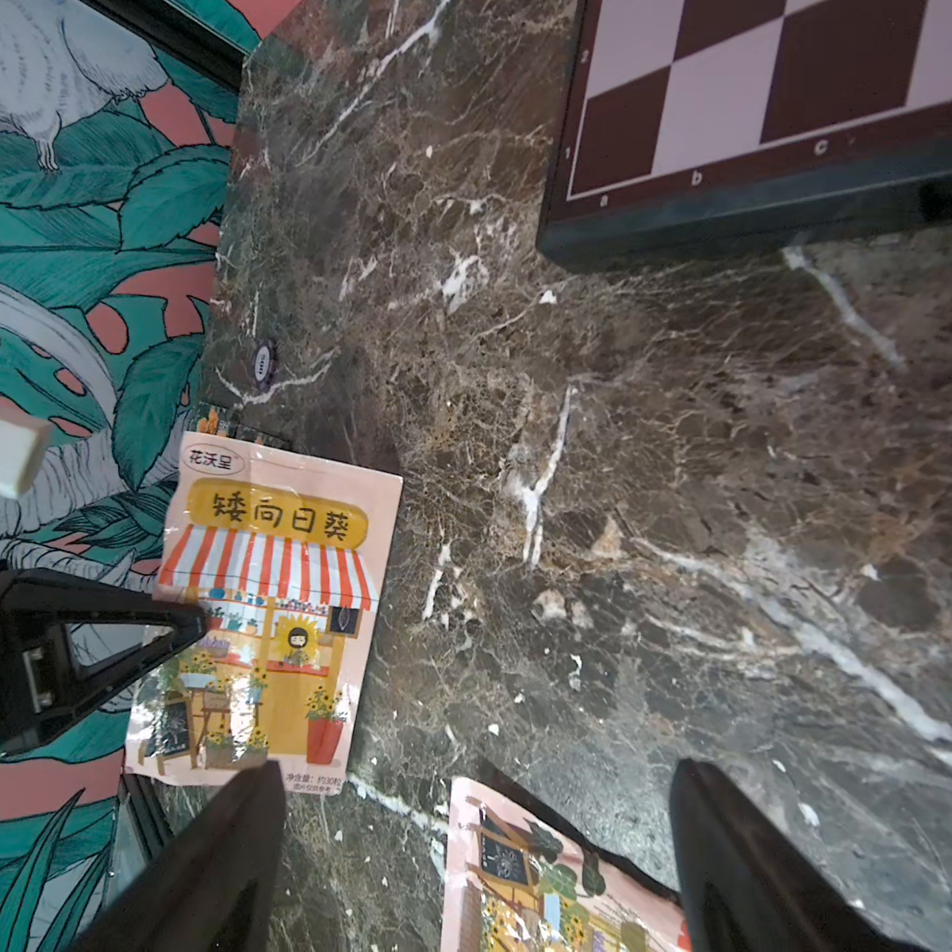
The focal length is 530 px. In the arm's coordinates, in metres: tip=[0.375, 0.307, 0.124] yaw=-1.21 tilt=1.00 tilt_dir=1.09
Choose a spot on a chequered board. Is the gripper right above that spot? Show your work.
Chequered board: pixel (715, 81)
Spot straight below the gripper: (711, 719)
Offset right in the picture ≈ 0.032 m
Offset up in the picture ≈ 0.171 m
Picture right, in the arm's axes = (cos(yaw), sin(yaw)) = (cos(-1.21), sin(-1.21)) = (0.353, -0.936)
Picture up, in the arm's axes = (-sin(yaw), cos(yaw)) = (0.936, 0.353)
Move = offset right × picture right + offset up × picture up = 0.032 × (0.353, -0.936) + 0.171 × (0.936, 0.353) = (0.171, 0.030) m
New position = tip + move = (0.375, 0.307) + (0.171, 0.030) = (0.546, 0.337) m
Distance to move = √(0.171² + 0.030²) = 0.174 m
Lined up (within 0.02 m)? 0.174 ≥ 0.02, so no
